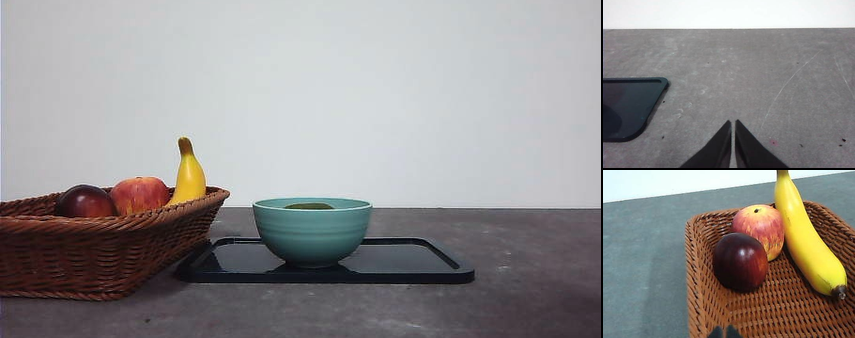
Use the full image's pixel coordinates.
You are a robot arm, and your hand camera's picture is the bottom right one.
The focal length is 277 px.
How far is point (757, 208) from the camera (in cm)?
35.0
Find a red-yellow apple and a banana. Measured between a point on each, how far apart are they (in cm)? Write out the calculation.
Red-yellow apple: at (759, 227), depth ≈ 33.7 cm
Banana: at (805, 237), depth ≈ 33.7 cm
Gap across the image ≈ 5.7 cm
Depth gap = 33.7 - 33.7 = 0.0 cm
Straight-line distance = sqrt(gap across the image^2 + depth gap^2) = sqrt(5.7^2 + 0.0^2) = 5.7 cm
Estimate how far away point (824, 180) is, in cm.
69.4
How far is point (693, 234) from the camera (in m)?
0.340
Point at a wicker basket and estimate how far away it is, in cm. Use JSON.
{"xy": [708, 304], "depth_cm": 24.7}
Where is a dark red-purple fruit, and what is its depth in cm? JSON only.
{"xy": [740, 260], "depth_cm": 29.6}
